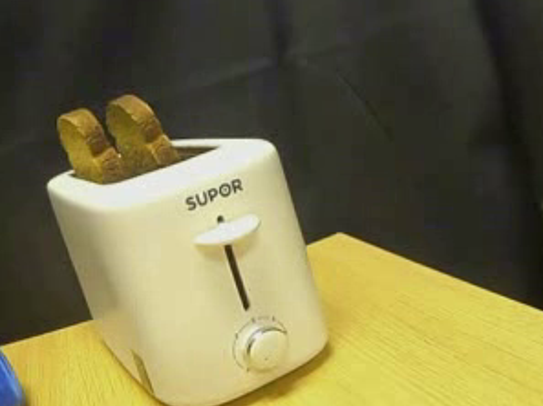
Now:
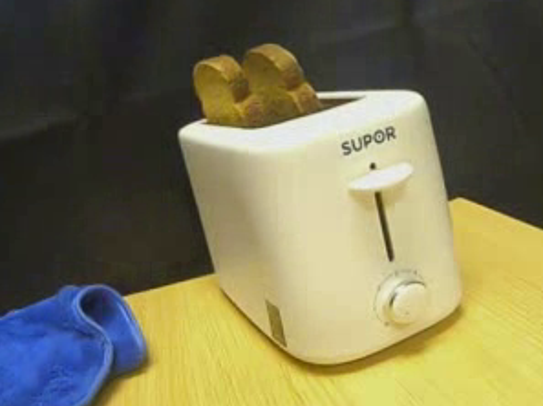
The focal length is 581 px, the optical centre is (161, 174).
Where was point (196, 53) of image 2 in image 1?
[60, 105]
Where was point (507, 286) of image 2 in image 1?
[376, 323]
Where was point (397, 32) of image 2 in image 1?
[270, 70]
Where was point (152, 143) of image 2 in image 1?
[24, 194]
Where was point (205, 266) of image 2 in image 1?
[83, 312]
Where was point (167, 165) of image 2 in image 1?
[38, 215]
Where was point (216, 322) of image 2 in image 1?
[93, 368]
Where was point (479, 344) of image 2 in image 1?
[345, 385]
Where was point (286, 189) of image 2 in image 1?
[138, 244]
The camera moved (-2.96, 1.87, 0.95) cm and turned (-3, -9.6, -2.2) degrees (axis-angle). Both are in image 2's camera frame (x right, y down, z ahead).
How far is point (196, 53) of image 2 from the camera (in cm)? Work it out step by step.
In image 1: (60, 105)
Lens distortion: too large to triangulate
Depth ≈ 53.5 cm
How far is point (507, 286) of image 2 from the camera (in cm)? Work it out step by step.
In image 1: (376, 323)
Lens distortion: too large to triangulate
Depth ≈ 34.7 cm
